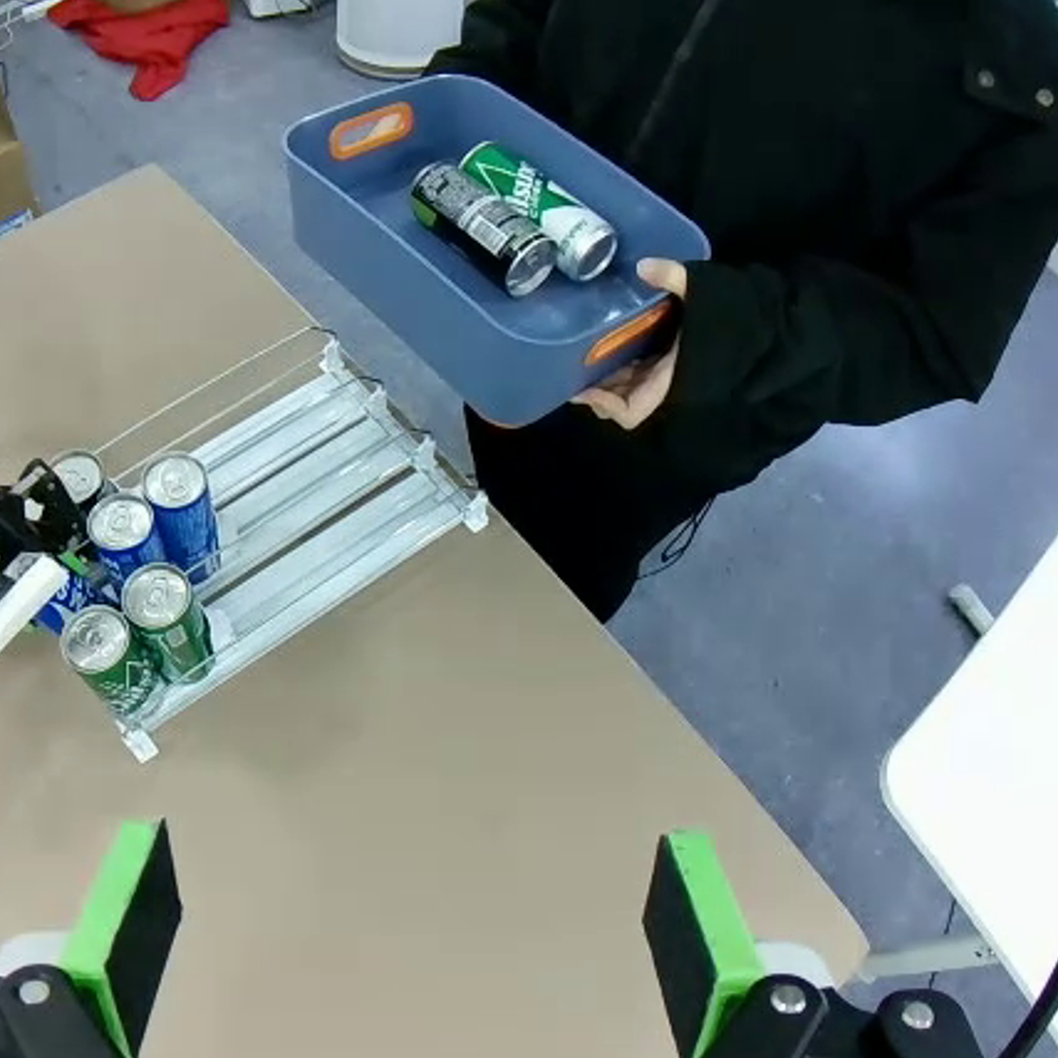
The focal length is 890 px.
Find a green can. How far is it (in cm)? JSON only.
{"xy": [164, 613], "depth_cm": 62.4}
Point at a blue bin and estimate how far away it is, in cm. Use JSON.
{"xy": [516, 355], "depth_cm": 51.9}
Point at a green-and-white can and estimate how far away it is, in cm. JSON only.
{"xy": [588, 244], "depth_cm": 58.4}
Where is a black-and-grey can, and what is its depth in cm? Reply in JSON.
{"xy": [462, 211], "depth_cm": 61.1}
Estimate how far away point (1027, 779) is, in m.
0.740
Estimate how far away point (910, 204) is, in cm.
52.7
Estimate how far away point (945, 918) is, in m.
1.539
